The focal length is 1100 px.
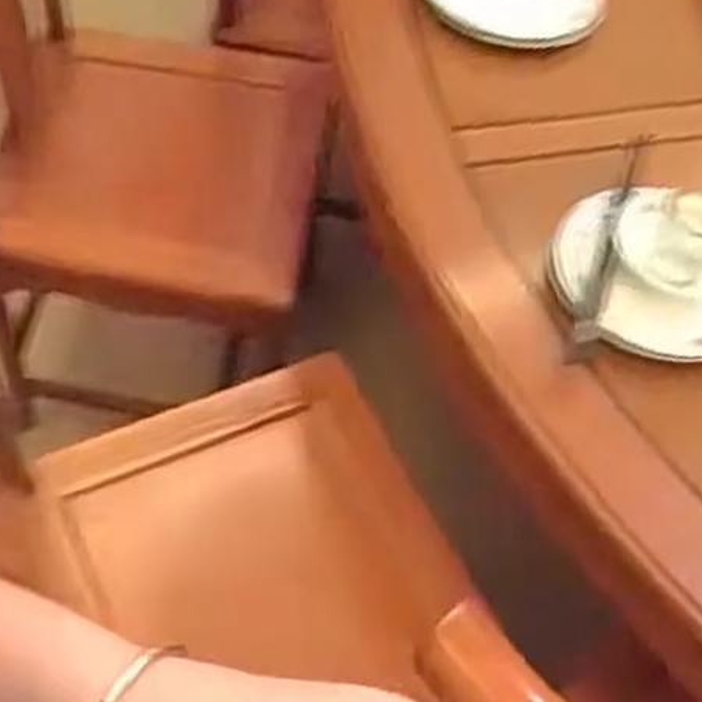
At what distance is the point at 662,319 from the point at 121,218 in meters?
0.803

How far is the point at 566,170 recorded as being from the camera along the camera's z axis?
0.994 m

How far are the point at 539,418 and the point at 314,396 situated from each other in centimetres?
35.9

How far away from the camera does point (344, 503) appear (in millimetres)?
1150

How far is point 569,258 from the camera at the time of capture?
87.2cm

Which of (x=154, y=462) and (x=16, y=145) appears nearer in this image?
(x=154, y=462)

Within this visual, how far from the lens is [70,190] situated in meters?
1.418

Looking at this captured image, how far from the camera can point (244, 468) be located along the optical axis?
44.90 inches

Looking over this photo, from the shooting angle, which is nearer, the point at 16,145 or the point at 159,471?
the point at 159,471

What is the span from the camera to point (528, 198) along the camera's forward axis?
1.019 meters

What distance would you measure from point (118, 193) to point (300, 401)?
449 millimetres

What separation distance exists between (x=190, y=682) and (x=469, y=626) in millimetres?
188

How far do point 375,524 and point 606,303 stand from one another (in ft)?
1.332

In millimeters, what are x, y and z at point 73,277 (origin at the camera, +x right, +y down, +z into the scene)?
(-321, -83, 1279)

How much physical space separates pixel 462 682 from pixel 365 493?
2.273 feet

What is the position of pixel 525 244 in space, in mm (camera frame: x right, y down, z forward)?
(162, -97, 1029)

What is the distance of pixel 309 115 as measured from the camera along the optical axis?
4.602ft

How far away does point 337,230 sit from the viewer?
5.800 feet

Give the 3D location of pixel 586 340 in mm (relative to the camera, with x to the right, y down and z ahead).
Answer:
(170, -6, 798)

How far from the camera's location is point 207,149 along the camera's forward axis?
56.61 inches
